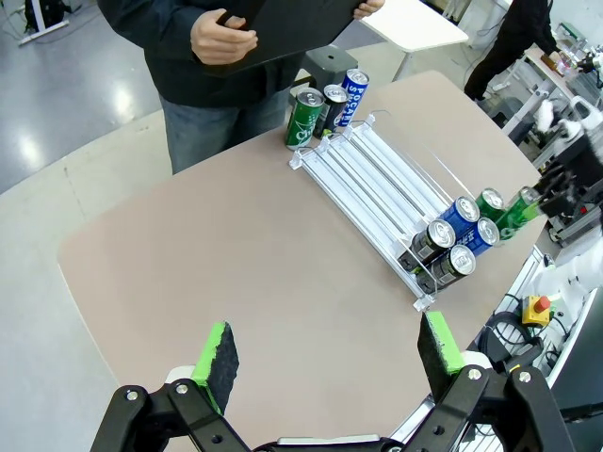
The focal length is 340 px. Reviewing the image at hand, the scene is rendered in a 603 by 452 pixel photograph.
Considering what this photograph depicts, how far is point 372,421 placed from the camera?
1.594 feet

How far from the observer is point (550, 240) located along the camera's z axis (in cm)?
208.4

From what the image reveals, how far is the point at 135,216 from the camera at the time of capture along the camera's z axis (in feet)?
1.81

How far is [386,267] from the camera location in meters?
0.62

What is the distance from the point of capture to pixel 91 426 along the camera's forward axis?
100.7 cm

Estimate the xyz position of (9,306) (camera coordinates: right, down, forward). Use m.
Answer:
(-1.316, 0.345, 1.107)

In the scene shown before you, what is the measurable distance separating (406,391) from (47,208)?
5.590 ft

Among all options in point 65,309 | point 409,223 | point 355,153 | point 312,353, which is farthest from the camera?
point 65,309

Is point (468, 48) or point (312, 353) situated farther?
point (468, 48)

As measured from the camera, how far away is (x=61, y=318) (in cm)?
116.7

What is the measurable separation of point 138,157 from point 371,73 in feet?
5.73

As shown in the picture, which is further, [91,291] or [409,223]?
[409,223]

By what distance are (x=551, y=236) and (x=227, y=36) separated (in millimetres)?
2612

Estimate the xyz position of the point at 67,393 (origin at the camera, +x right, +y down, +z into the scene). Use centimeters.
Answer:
(-94.6, 66.0, 103.7)

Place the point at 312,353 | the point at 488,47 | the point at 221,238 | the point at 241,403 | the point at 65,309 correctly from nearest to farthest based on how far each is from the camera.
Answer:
the point at 241,403, the point at 312,353, the point at 221,238, the point at 65,309, the point at 488,47

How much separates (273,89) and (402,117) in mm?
338

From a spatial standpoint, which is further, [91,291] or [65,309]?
[65,309]

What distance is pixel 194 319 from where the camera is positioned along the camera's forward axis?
1.641 ft

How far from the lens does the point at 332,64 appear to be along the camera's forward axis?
164.4 centimetres

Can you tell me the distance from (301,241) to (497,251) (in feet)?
1.54

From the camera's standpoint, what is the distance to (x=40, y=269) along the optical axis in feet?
4.03

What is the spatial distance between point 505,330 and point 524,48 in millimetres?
1916

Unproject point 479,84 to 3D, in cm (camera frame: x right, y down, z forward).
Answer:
(134.0, -109.9, 217.0)
